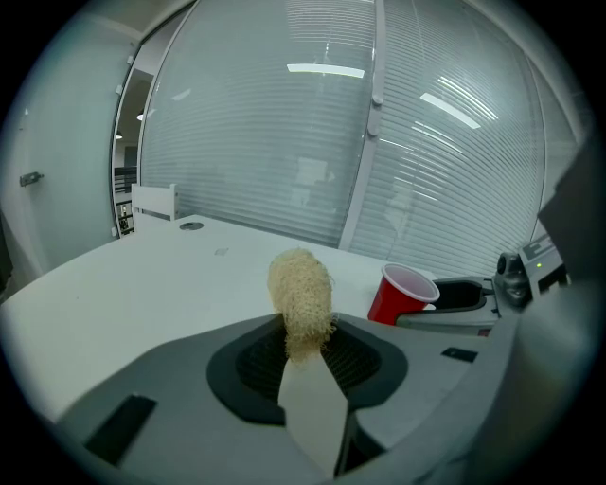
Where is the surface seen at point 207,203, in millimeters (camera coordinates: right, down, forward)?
(-352, -135, 471)

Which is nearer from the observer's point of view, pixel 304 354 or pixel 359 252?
pixel 304 354

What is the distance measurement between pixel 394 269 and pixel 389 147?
34.9cm

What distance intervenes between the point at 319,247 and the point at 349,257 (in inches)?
3.15

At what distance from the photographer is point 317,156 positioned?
14.36 inches

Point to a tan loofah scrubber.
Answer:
(301, 290)

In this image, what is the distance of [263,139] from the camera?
14.54 inches

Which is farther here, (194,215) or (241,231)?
(194,215)

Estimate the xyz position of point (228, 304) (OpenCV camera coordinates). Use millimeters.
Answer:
(-90, 81, 156)

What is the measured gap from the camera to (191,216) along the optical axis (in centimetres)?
40.8

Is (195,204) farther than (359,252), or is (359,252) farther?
(195,204)

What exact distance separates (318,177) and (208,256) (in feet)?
1.102

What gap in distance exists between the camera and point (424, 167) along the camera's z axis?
0.309m

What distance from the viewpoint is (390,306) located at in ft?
0.422

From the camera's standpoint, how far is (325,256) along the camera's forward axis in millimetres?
326

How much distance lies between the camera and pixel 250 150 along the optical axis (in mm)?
385

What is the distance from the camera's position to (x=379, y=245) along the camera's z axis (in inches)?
16.19

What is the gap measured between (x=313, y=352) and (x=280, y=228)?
1.308 feet
